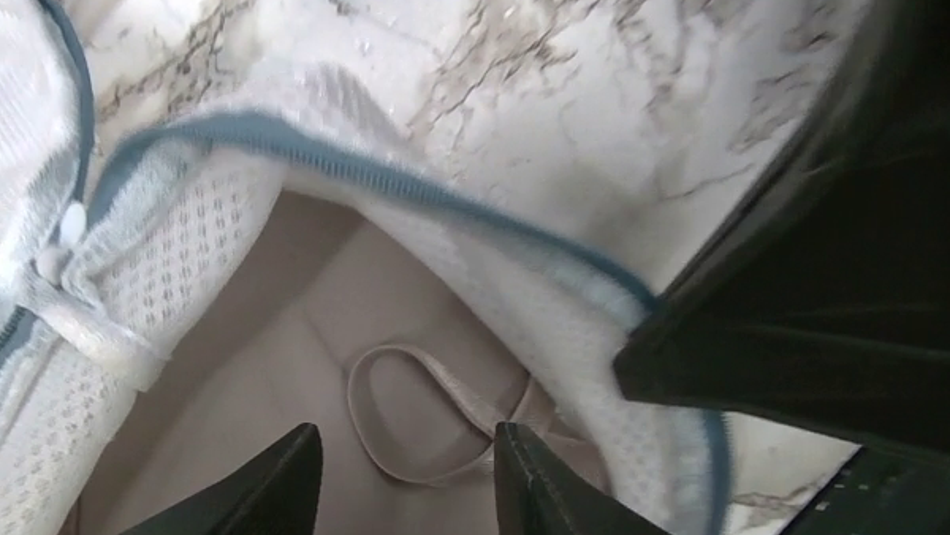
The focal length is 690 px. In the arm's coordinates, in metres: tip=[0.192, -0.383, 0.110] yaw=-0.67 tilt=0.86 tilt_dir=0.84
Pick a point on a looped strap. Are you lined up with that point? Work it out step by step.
Looped strap: at (418, 415)
Going straight down, the gripper lands at: (397, 403)
Error right in the picture: about 0.007 m
Error up in the picture: about -0.004 m
Picture right, in the arm's axes = (cos(yaw), sin(yaw)) = (cos(-0.67), sin(-0.67)) = (0.784, -0.621)
Picture up, in the arm's axes = (-sin(yaw), cos(yaw)) = (0.621, 0.784)
Move = error right * picture right + error up * picture up = 0.007 * (0.784, -0.621) + (-0.004) * (0.621, 0.784) = (0.003, -0.007) m
Goal = tip + move = (0.192, -0.383) + (0.003, -0.007) = (0.195, -0.390) m
Distance to move = sqrt(0.003^2 + (-0.007)^2) = 0.008 m
Lined up (within 0.02 m)? 0.008 < 0.02, so yes
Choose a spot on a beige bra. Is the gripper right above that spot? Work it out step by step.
Beige bra: at (284, 360)
Going straight down, the gripper lands at: (397, 403)
Error right in the picture: about -0.037 m
Error up in the picture: about 0.014 m
Picture right, in the arm's axes = (cos(yaw), sin(yaw)) = (cos(-0.67), sin(-0.67)) = (0.784, -0.621)
Picture up, in the arm's axes = (-sin(yaw), cos(yaw)) = (0.621, 0.784)
Move = error right * picture right + error up * picture up = -0.037 * (0.784, -0.621) + 0.014 * (0.621, 0.784) = (-0.020, 0.034) m
Goal = tip + move = (0.192, -0.383) + (-0.020, 0.034) = (0.172, -0.349) m
Distance to move = sqrt((-0.020)^2 + 0.034^2) = 0.039 m
Lined up (within 0.02 m)? 0.039 >= 0.02, so no
